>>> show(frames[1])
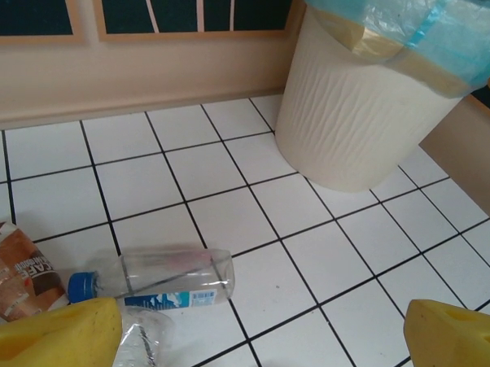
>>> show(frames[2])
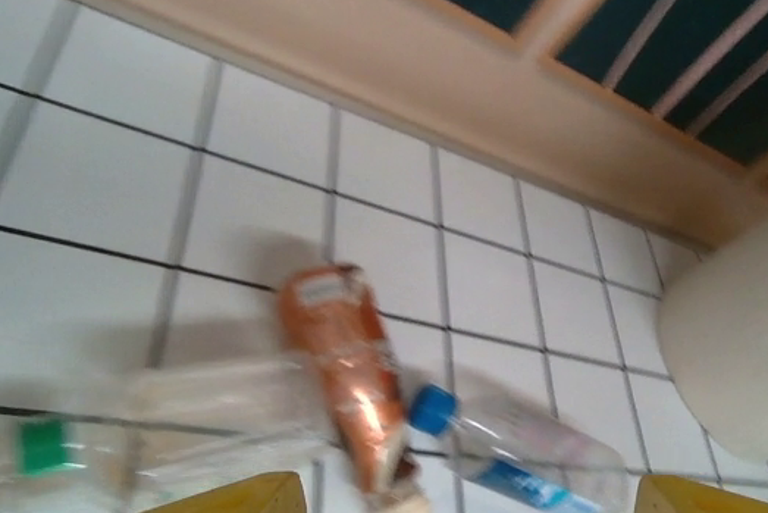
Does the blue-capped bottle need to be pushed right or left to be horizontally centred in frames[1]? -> right
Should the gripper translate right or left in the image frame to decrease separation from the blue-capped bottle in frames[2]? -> right
